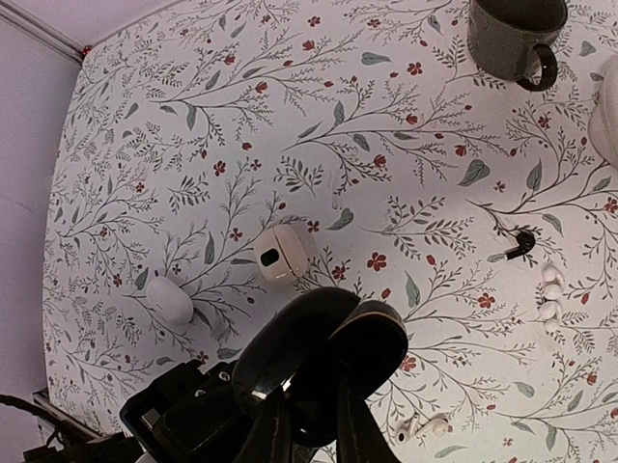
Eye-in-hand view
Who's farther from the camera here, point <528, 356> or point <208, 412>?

point <528, 356>

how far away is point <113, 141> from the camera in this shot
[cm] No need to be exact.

42

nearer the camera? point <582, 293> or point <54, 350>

point <582, 293>

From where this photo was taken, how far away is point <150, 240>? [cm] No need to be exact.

37

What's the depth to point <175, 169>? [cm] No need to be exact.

37

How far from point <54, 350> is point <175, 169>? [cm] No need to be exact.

39

